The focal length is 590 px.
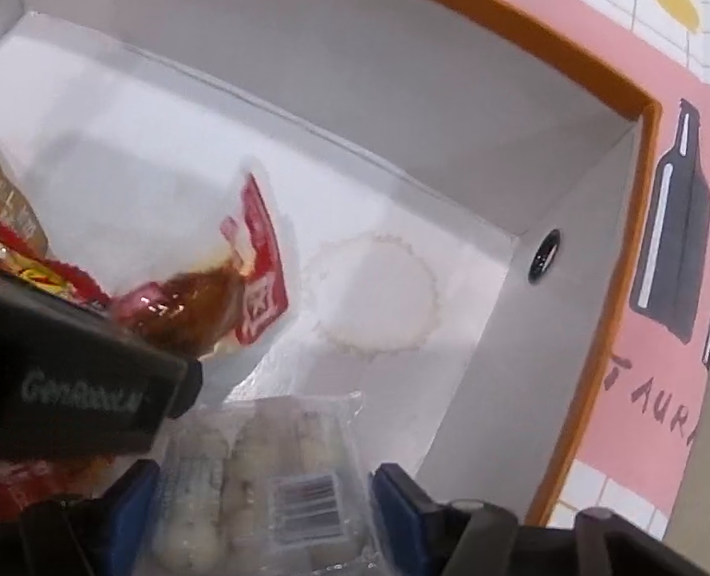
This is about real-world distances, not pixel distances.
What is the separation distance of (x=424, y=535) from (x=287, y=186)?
195 millimetres

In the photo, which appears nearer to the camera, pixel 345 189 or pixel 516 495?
pixel 516 495

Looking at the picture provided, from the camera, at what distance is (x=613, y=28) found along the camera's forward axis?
1.182 feet

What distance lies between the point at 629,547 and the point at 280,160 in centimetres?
22.6

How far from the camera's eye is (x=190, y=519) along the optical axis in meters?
0.109

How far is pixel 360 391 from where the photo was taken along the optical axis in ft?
0.789

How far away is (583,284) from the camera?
173mm

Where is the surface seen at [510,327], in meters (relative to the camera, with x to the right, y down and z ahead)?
(0.061, 0.014, 0.229)

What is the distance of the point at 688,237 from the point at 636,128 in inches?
6.35

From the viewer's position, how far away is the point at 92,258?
236 millimetres

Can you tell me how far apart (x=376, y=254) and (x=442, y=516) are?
6.76 inches

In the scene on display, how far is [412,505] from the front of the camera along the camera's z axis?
10.3 cm

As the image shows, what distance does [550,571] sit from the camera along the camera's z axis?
0.084 m

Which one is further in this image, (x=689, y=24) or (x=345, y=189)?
(x=689, y=24)

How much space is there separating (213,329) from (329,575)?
0.314ft

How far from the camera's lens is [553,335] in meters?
0.182

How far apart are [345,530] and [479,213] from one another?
0.193 meters

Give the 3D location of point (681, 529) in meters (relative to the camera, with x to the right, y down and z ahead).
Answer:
(0.176, 0.120, 0.261)

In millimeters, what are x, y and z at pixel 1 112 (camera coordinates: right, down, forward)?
(-171, -91, 251)

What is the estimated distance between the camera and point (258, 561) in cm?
10.4

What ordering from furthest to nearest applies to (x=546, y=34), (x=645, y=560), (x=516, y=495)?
(x=546, y=34) > (x=516, y=495) > (x=645, y=560)

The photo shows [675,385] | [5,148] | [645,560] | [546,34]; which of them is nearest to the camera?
[645,560]

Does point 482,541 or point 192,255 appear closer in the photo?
point 482,541
